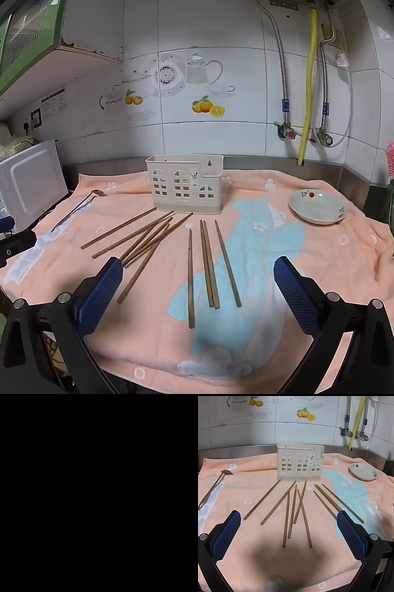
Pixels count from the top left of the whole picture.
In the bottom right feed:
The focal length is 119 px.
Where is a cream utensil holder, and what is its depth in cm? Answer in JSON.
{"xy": [300, 463], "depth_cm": 46.0}
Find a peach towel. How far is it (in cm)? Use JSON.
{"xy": [253, 562], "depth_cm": 20.2}
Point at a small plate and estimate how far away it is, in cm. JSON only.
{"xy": [363, 471], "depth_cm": 60.7}
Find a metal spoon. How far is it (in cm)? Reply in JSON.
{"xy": [209, 492], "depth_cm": 36.3}
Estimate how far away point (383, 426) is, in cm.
52.1
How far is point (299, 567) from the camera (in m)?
0.20
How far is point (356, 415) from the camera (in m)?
0.54
